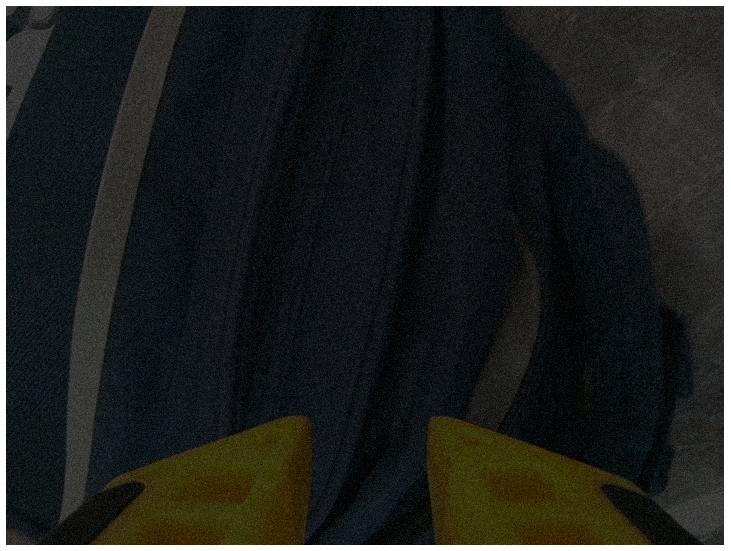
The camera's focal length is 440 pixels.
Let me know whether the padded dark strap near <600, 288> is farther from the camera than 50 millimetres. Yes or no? yes
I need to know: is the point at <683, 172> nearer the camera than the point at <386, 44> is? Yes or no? no
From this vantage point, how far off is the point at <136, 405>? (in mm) 127
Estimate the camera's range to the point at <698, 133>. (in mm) 145
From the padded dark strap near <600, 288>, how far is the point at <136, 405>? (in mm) 134
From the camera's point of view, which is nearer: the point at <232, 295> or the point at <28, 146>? point at <232, 295>
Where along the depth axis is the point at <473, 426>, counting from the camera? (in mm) 84
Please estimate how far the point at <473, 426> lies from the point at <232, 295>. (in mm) 71
